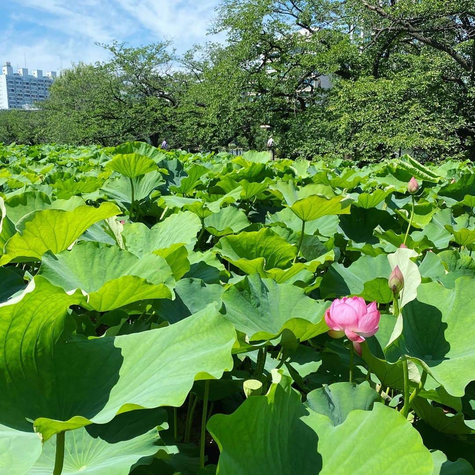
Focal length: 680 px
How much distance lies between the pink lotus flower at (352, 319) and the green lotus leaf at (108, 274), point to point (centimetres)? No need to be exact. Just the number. 99
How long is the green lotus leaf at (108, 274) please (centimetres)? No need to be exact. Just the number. 51
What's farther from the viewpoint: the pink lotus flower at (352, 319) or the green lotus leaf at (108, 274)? green lotus leaf
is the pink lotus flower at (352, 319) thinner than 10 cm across no
